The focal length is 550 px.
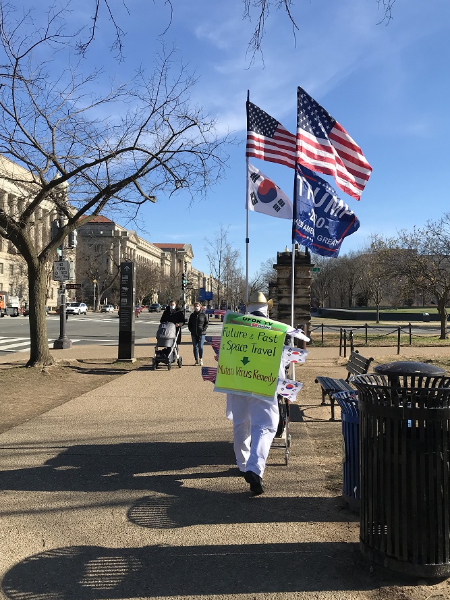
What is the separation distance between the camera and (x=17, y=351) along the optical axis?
1975cm

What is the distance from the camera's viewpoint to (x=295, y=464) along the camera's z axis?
18.9 ft

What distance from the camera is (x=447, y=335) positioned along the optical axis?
28.5 meters

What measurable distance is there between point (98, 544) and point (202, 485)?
1438 millimetres

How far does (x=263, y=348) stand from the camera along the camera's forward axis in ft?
17.2

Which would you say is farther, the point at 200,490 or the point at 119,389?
the point at 119,389

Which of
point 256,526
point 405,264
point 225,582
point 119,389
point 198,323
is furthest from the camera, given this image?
point 405,264

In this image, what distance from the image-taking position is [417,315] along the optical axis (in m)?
54.9

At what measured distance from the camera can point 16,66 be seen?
10.7 m

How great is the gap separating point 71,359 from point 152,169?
21.8 feet

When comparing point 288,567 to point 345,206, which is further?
point 345,206

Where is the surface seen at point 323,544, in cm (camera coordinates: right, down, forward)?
(69, 172, 387)

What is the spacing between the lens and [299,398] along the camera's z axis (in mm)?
10020

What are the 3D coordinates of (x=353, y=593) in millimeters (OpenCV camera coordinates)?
(747, 1700, 3190)

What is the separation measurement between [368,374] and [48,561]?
2784mm

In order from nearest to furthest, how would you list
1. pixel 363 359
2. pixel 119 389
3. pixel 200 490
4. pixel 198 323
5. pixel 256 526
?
pixel 256 526
pixel 200 490
pixel 363 359
pixel 119 389
pixel 198 323

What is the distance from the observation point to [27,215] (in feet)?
41.3

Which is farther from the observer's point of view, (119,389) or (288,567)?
(119,389)

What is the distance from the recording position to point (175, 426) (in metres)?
7.51

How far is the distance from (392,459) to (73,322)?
44971 millimetres

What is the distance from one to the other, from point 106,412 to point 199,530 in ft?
15.4

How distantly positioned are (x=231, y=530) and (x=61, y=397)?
23.3 feet

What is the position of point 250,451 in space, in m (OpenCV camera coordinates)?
(0.23, 1.36, 4.94)
